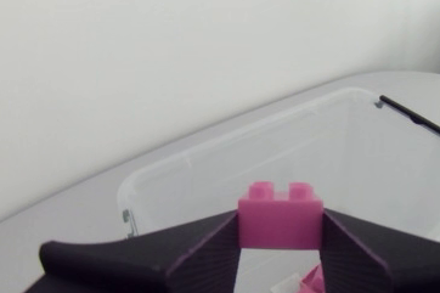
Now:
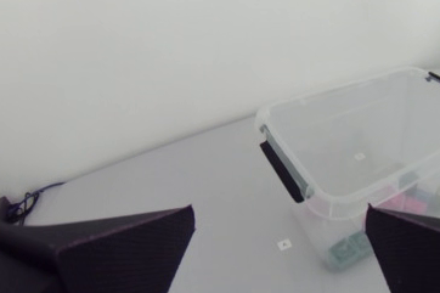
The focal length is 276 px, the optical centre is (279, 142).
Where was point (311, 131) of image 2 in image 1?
[207, 199]
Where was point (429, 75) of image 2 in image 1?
[380, 101]
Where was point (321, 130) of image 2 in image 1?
[222, 195]
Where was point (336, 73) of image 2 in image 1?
[262, 84]
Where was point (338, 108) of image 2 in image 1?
[244, 162]
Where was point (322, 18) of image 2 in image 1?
[243, 19]
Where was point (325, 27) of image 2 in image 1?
[246, 29]
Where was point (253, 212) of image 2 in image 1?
hidden
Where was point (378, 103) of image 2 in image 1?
[306, 145]
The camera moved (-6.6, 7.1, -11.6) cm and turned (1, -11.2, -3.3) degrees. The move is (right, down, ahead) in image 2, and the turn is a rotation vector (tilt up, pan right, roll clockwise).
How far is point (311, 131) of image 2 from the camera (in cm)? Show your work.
In image 1: (207, 199)
Lens distortion: small
With the camera's turn undone = (207, 199) rotated by (-1, 11.2, 3.3) degrees = (259, 200)
Shift in y = 200 - 131 = 69 px
Pixels from centre = 200 - 142 = 58 px
Depth = (focal length * move down - pixels from centre * move ahead) / shift = (276 * 7.1 - 58 * (-11.6)) / 69 = (1959.6 - (-672.8)) / 69 = 2632.4 / 69 = 38.2 cm
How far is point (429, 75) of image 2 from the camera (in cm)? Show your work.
In image 1: (380, 101)
Lens distortion: too large to triangulate
Estimated depth ≈ 38.2 cm
